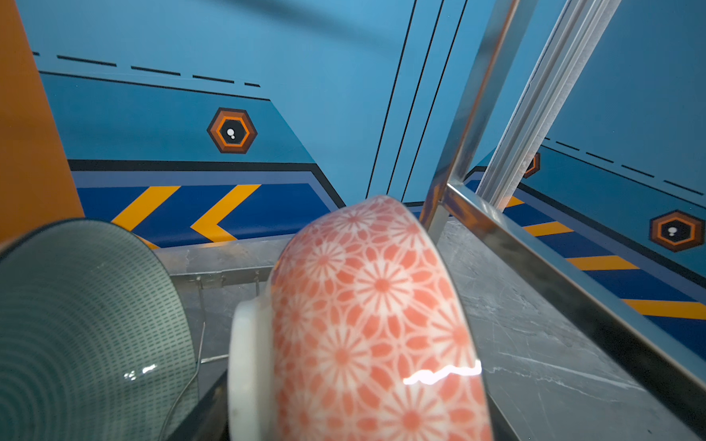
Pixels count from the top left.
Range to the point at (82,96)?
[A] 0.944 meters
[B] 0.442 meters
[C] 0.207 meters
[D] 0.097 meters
C
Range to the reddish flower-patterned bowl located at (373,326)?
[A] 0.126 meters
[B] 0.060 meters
B
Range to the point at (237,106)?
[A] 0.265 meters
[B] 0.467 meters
A
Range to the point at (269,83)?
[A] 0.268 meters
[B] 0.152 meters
A
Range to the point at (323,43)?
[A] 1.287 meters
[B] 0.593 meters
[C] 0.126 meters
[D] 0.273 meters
D
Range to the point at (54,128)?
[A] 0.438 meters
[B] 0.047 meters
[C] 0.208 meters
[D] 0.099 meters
C
